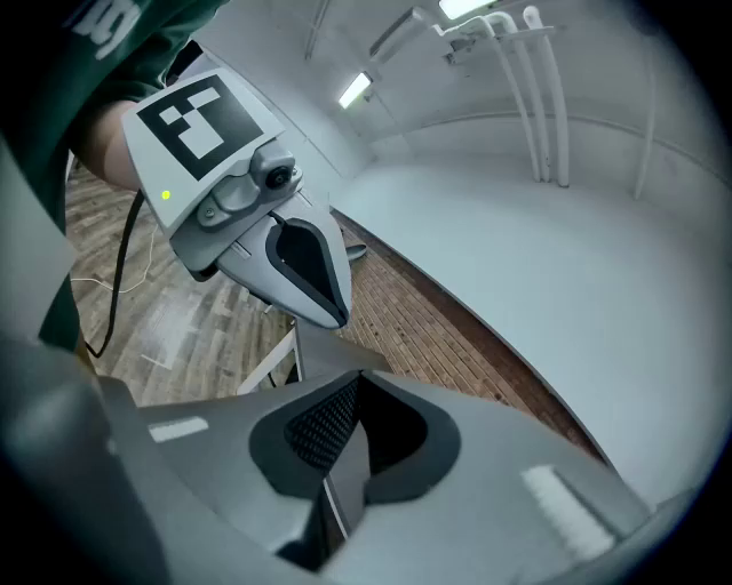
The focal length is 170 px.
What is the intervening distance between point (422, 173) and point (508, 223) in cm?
155.4

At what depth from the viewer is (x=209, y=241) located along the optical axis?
87mm

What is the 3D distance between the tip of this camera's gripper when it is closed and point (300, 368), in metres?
0.586

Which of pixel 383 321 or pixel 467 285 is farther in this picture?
pixel 383 321

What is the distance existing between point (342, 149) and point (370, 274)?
324.1cm

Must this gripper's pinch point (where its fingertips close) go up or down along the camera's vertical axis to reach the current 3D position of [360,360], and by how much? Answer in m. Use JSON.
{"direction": "down", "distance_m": 0.357}

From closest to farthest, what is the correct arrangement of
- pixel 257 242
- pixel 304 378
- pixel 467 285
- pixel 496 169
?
pixel 257 242 → pixel 304 378 → pixel 467 285 → pixel 496 169

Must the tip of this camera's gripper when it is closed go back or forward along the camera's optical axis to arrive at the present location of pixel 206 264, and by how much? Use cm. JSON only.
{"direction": "back", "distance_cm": 1.8}

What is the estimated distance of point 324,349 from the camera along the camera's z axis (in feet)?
2.485

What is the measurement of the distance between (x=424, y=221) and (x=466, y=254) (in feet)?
2.025

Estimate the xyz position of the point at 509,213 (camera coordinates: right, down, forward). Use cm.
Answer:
(111.0, -58.3, 105.4)

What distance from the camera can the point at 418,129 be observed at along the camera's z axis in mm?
2006

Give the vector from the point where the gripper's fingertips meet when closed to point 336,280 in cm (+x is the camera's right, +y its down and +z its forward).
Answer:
(-1.5, -5.9, 2.6)

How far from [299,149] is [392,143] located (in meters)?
1.900

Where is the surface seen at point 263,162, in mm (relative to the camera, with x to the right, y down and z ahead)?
(-60, -74, 80)

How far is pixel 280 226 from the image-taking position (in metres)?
0.113

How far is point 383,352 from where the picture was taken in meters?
1.316

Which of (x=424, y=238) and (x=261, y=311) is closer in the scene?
(x=424, y=238)

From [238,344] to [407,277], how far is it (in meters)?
1.543

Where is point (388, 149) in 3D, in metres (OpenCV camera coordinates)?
(0.452, -2.820, 2.942)

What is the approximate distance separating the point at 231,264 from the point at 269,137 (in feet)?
0.287

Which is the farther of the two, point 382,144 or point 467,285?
point 382,144

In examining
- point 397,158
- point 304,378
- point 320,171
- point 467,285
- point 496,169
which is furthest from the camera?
point 320,171

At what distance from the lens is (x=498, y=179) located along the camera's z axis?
4.089 feet

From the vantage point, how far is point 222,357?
969mm

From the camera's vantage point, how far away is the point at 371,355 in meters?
1.099

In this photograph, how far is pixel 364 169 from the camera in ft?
11.824
